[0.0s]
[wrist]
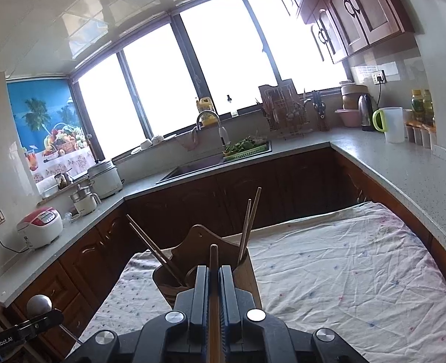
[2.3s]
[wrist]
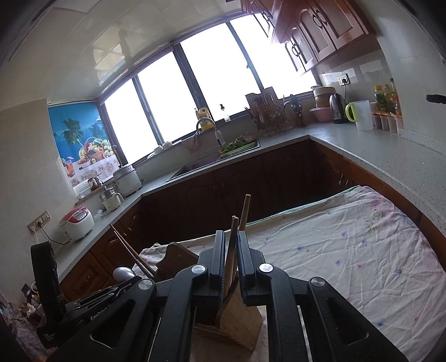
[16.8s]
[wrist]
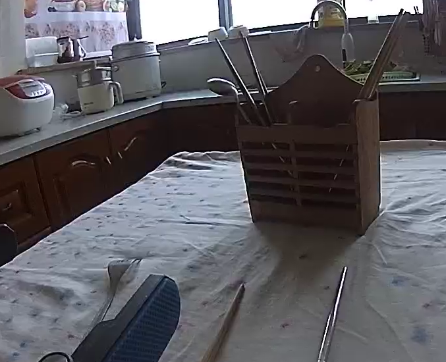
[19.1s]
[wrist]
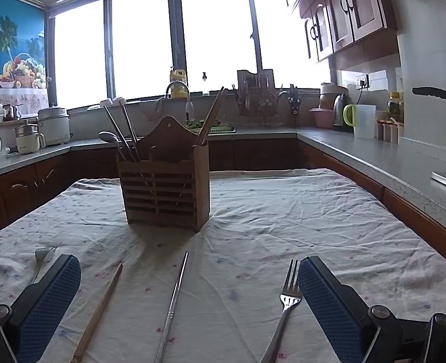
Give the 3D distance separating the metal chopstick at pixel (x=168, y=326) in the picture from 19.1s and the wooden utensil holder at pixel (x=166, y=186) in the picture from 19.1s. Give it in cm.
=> 24.1 cm
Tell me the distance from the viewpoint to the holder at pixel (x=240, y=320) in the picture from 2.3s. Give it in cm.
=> 15.6 cm
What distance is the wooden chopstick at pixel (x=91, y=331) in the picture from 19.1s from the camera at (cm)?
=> 19.6 cm
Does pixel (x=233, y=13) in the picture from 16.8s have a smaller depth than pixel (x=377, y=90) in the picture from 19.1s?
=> nope
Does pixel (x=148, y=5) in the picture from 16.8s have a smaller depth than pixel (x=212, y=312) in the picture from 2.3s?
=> nope
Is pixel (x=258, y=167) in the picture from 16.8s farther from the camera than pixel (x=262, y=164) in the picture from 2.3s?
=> nope
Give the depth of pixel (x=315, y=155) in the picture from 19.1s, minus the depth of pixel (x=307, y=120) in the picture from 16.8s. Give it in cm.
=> 66.4 cm
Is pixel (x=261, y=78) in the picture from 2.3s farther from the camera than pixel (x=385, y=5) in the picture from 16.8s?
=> nope
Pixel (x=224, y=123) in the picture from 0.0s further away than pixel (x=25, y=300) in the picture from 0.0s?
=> yep
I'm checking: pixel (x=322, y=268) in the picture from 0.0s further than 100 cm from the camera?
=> nope
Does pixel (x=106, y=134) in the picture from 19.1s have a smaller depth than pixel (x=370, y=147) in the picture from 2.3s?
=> yep
